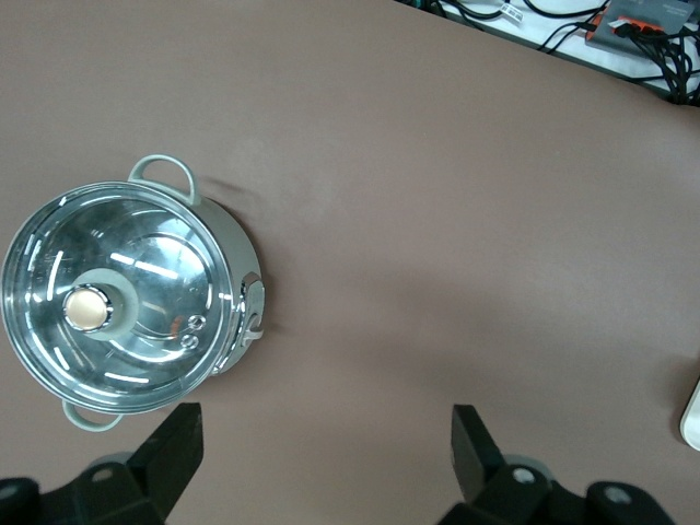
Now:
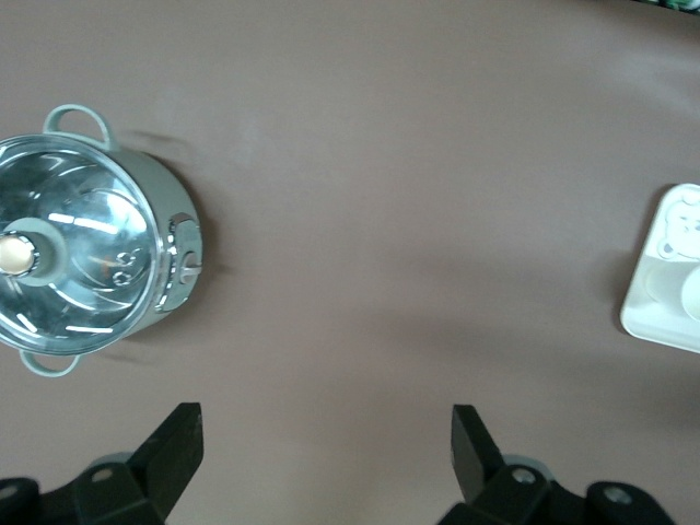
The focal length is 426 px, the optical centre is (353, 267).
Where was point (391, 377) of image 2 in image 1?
[434, 460]
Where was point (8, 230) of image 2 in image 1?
[82, 281]
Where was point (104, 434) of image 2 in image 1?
hidden
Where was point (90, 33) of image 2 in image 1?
[178, 77]
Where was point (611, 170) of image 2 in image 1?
[684, 274]
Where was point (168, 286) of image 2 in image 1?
[232, 347]
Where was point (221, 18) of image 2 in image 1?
[311, 78]
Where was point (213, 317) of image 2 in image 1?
[258, 376]
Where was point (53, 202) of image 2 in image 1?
[117, 244]
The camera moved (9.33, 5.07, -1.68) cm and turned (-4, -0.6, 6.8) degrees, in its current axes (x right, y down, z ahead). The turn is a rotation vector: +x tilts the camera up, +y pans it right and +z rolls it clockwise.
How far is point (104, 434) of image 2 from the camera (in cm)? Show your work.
Same point in image 1: hidden, so can't triangulate
Depth ≈ 63.2 cm
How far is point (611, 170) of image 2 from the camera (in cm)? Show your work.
Same point in image 1: (684, 274)
Lens distortion: small
With the camera's turn undone = (684, 274) rotated by (4, 0.6, -6.8) degrees = (689, 204)
Parallax in x = 689 - 611 = 78 px
Pixels from centre = 689 - 353 = 336 px
Depth = (focal length × move right - pixels from centre × move ahead) / parallax = (426 × 9.33 - 336 × (-1.68)) / 78 = (3974.58 - (-564.48)) / 78 = 4539.06 / 78 = 58.2 cm
